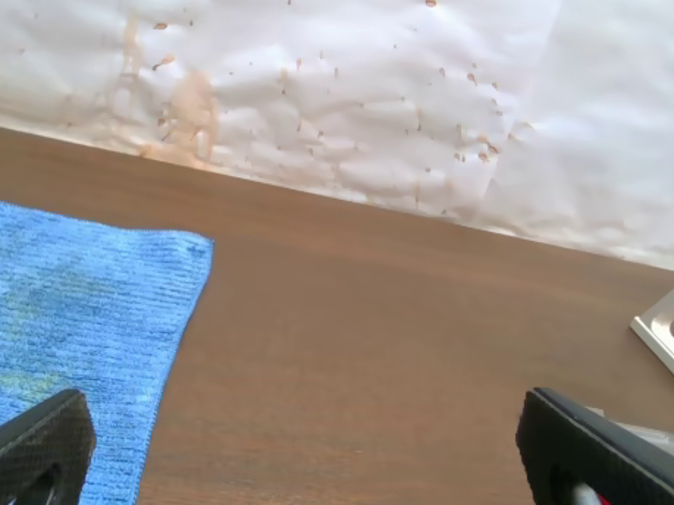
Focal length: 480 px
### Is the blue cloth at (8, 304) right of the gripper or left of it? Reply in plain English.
The blue cloth at (8, 304) is positioned to the gripper's left.

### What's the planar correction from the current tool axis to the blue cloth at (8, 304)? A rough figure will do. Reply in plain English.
The in-plane displacement from the gripper axis to the blue cloth at (8, 304) amounts to 8 inches left and 4 inches down.

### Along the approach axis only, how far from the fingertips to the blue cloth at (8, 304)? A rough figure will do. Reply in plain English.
For the fingertips to be even with the blue cloth at (8, 304), the arm must advance 8 inches.

